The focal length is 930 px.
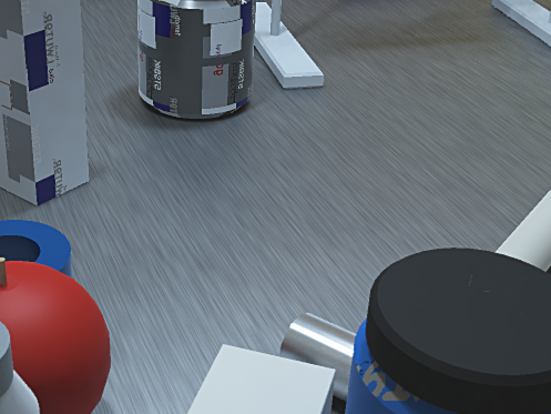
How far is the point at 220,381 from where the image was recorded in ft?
1.06

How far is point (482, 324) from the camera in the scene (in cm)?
25.2

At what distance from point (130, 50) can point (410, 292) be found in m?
0.50

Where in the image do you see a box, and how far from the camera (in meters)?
[3,19], 0.462 meters

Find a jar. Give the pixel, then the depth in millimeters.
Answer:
(462, 395), 238 millimeters

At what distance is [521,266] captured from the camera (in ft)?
0.91

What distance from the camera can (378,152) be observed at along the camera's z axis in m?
0.59

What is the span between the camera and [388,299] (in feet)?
0.85

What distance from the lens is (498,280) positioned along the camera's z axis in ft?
0.89

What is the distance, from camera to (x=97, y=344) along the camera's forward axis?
337mm

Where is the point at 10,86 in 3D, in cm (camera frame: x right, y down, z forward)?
(-13.8, -6.3, 48.0)

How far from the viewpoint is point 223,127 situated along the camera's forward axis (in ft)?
1.99

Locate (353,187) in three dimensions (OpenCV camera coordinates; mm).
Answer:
(46, -12, 548)
